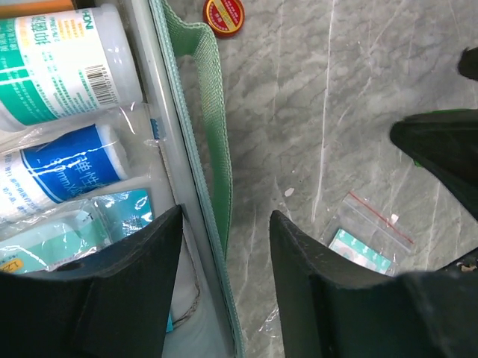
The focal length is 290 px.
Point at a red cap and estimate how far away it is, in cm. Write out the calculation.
Pixel: (225, 15)
Edges: (204, 18), (244, 18)
Apparent span = 244 - 204 = 40 px
Real span ≈ 2.5 cm
Distance = focal length × real span / apparent span = 290 × 2.5 / 40 = 18.1 cm
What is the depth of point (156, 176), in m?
0.17
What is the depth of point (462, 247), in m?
0.28
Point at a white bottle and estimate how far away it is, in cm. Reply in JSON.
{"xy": [67, 63], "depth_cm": 11.9}
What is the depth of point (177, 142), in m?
0.11
